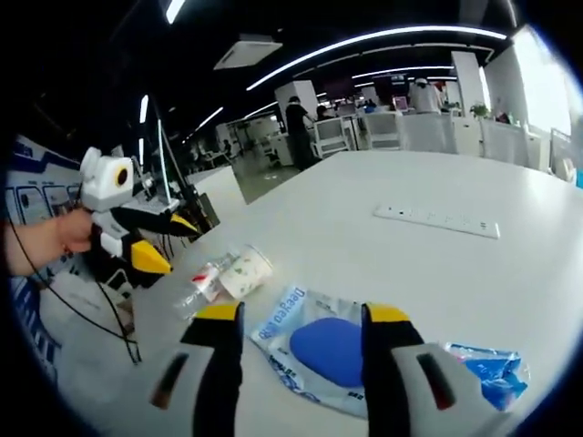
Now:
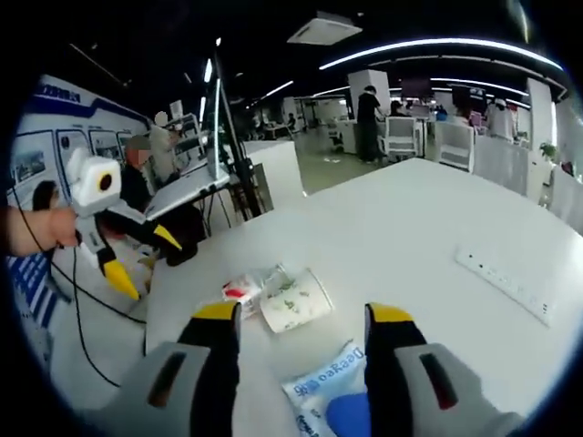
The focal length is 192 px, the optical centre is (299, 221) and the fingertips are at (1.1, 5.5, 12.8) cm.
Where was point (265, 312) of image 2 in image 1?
[223, 281]
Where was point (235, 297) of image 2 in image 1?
[201, 280]
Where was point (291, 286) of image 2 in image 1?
[237, 259]
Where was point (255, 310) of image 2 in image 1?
[219, 289]
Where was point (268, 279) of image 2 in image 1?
[222, 263]
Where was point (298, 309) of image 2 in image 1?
[246, 272]
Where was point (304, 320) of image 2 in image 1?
[254, 281]
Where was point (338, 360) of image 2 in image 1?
[284, 299]
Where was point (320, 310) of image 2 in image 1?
[262, 269]
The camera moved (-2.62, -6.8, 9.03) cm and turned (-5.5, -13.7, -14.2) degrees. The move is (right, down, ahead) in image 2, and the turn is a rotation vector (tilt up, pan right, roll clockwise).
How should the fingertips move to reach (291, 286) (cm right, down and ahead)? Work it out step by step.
Match in image 1: (237, 259)
Lens distortion: small
Without the rotation = (237, 259) rotated by (5.5, 13.7, 14.2) degrees = (280, 229)
Shift in y = 229 − 286 = -57 px
Pixels from centre = 229 − 221 = 8 px
Depth = (focal length × move down − pixels from centre × move ahead) ÷ shift = (192 × (-6.8) − 8 × 9.03) ÷ (-57) = (-1305.6 − 72.24) ÷ (-57) = -1377.84 ÷ (-57) = 24.2 cm
Right of the camera ≈ -1.1 cm
Down from the camera ≈ 8.6 cm
Offset = (right, down, depth) − fingertips = (-1.1, 8.6, 24.2) − (1.1, 5.5, 12.8) = (-2.2, 3.1, 11.4) cm
Between the fingers? no
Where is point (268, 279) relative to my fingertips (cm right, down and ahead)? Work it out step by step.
Match in image 1: (222, 263)
Lens distortion: small
Without the rotation = (222, 263) rotated by (5.5, 13.7, 14.2) degrees = (267, 229)
Shift in y = 229 − 279 = -50 px
Pixels from centre = 229 − 221 = 8 px
Depth = (focal length × move down − pixels from centre × move ahead) ÷ shift = (192 × (-6.8) − 8 × 9.03) ÷ (-50) = (-1305.6 − 72.24) ÷ (-50) = -1377.84 ÷ (-50) = 27.6 cm
Right of the camera ≈ -4.7 cm
Down from the camera ≈ 8.7 cm
Offset = (right, down, depth) − fingertips = (-4.7, 8.7, 27.6) − (1.1, 5.5, 12.8) = (-5.8, 3.2, 14.8) cm
Between the fingers? no
